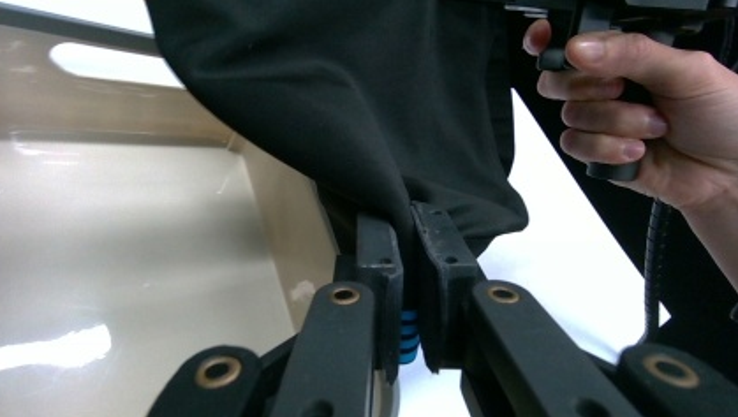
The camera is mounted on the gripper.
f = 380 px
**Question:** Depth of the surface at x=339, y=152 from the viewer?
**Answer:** Approximately 4.0 in.

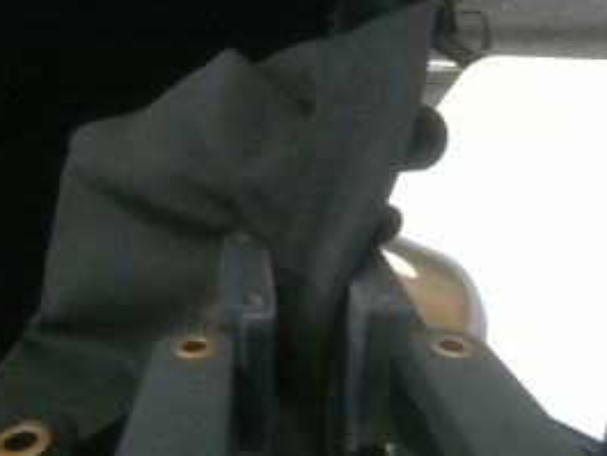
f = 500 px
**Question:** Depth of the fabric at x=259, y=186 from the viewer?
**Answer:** Approximately 3.5 in.

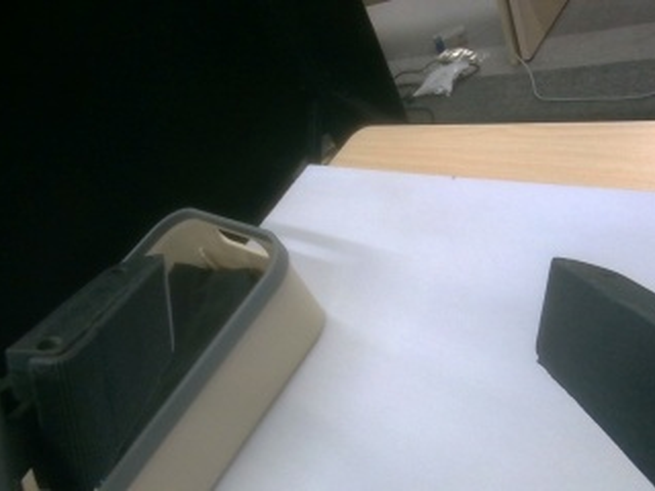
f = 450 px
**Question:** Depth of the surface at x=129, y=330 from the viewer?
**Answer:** Approximately 2.9 in.

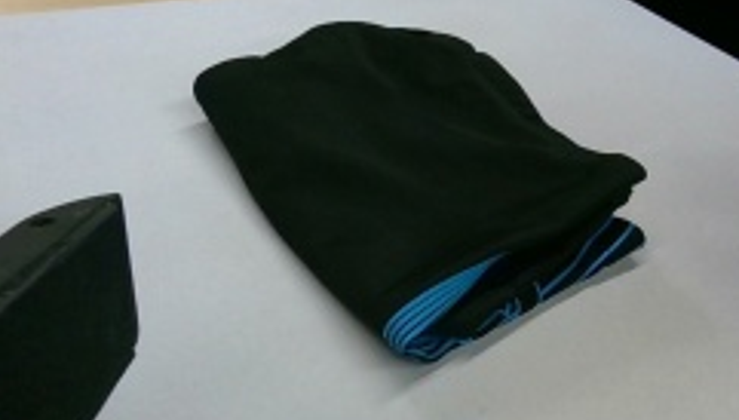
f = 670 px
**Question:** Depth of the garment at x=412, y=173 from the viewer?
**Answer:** Approximately 12.6 in.

